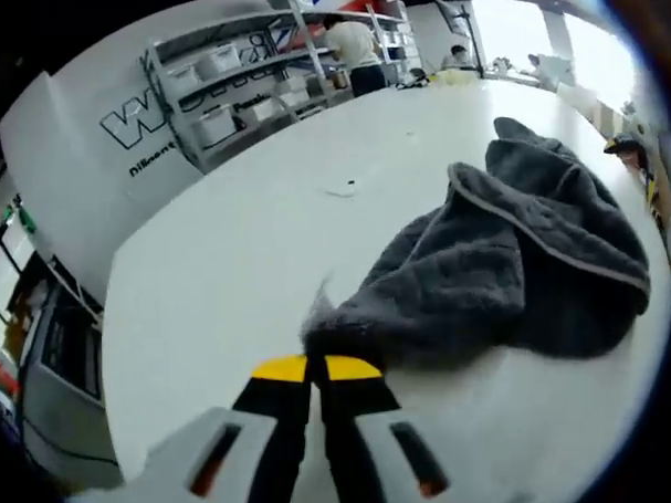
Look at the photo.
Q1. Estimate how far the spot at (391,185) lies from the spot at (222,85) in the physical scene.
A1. Straight-line distance, the spot at (222,85) to the spot at (391,185): 109.8 inches.

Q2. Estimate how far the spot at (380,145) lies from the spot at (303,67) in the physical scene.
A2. Straight-line distance, the spot at (303,67) to the spot at (380,145): 124.1 inches.

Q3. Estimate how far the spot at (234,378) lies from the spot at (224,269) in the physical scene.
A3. Straight-line distance, the spot at (224,269) to the spot at (234,378): 6.0 inches.

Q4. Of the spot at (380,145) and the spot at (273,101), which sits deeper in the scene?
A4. Given the spot at (380,145) and the spot at (273,101), the farther one from the lens is the spot at (273,101).

